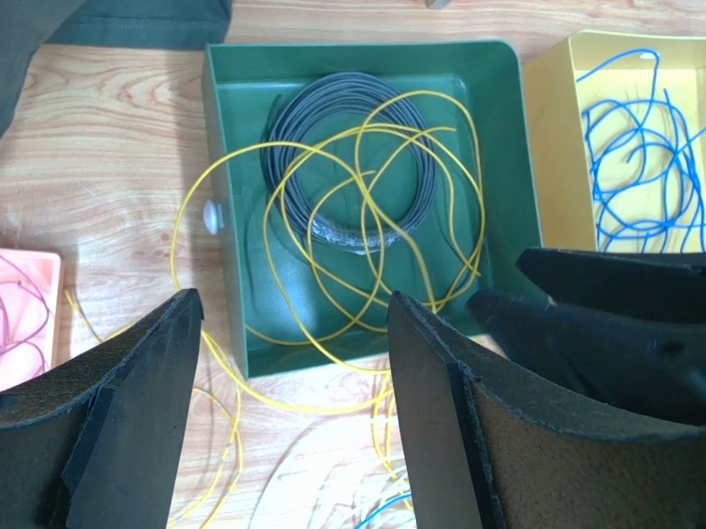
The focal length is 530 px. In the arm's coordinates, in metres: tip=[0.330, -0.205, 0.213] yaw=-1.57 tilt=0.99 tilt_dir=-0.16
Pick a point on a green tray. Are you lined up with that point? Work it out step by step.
Green tray: pixel (251, 87)
Going straight down, the gripper lands at: (233, 298)
Gap right in the image ≈ 0.014 m
Gap up in the image ≈ 0.139 m
Image right, in the arm's axes = (cos(yaw), sin(yaw)) = (cos(-1.57), sin(-1.57)) = (0.001, -1.000)
Image up, in the arm's axes = (-sin(yaw), cos(yaw)) = (1.000, 0.001)
Move = gap right × image right + gap up × image up = 0.014 × (0.001, -1.000) + 0.139 × (1.000, 0.001) = (0.139, -0.014) m
Target = tip + move = (0.330, -0.205) + (0.139, -0.014) = (0.469, -0.219) m
Length of the move = √(0.139² + (-0.014)²) = 0.140 m
Lined up (within 0.02 m)? 0.140 ≥ 0.02, so no
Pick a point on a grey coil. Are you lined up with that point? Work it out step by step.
Grey coil: pixel (353, 89)
Going straight down, the gripper lands at: (233, 298)
Gap right in the image ≈ 0.081 m
Gap up in the image ≈ 0.139 m
Image right, in the arm's axes = (cos(yaw), sin(yaw)) = (cos(-1.57), sin(-1.57)) = (0.001, -1.000)
Image up, in the arm's axes = (-sin(yaw), cos(yaw)) = (1.000, 0.001)
Move = gap right × image right + gap up × image up = 0.081 × (0.001, -1.000) + 0.139 × (1.000, 0.001) = (0.139, -0.081) m
Target = tip + move = (0.330, -0.205) + (0.139, -0.081) = (0.469, -0.286) m
Length of the move = √(0.139² + (-0.081)²) = 0.161 m
Lined up (within 0.02 m)? 0.161 ≥ 0.02, so no
